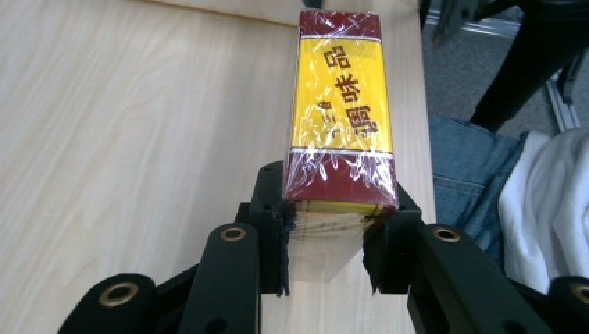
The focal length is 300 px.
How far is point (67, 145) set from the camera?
0.231 metres

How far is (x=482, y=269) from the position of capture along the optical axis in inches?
2.41

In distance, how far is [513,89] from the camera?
1.380 ft

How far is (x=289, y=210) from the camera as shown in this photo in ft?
0.246

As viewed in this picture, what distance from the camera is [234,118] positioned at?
252mm

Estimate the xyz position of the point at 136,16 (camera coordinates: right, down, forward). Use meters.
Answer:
(-0.154, -0.147, 0.292)

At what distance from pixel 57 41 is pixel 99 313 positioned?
0.318m

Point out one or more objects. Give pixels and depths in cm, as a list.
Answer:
- box (339, 105): 7.8 cm

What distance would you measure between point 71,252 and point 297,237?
189 mm

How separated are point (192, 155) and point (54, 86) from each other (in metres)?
0.136

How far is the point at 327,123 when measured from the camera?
0.249 feet

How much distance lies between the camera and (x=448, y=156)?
13.84 inches

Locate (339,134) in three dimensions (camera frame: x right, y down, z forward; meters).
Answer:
(0.011, -0.008, 0.075)

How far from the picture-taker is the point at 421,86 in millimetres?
282

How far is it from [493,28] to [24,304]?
1.613m

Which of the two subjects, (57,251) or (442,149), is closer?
(57,251)

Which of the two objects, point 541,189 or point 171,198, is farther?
point 541,189

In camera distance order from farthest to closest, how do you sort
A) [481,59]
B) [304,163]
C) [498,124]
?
[481,59]
[498,124]
[304,163]
